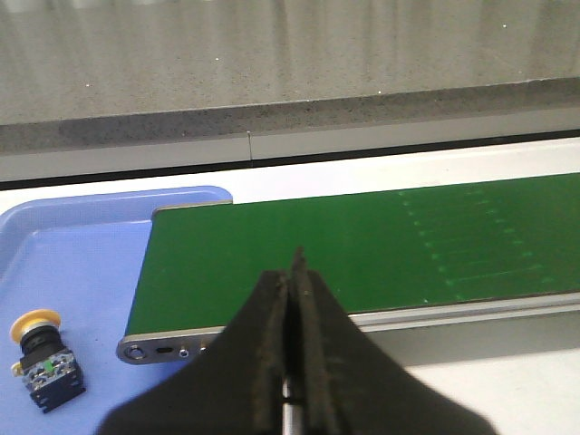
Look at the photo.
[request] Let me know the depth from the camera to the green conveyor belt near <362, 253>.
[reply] Approximately 0.375 meters.
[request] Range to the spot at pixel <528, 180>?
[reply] Approximately 0.446 meters.
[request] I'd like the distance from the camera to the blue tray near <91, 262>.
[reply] Approximately 0.475 meters.
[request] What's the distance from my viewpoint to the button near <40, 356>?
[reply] Approximately 0.349 meters.
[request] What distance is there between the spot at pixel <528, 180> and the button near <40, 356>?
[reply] Approximately 0.465 meters.
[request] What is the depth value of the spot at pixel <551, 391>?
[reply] Approximately 0.339 meters.
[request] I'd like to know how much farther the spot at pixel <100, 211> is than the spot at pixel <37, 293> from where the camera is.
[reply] Approximately 0.078 meters.
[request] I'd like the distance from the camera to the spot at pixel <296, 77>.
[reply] Approximately 0.642 meters.
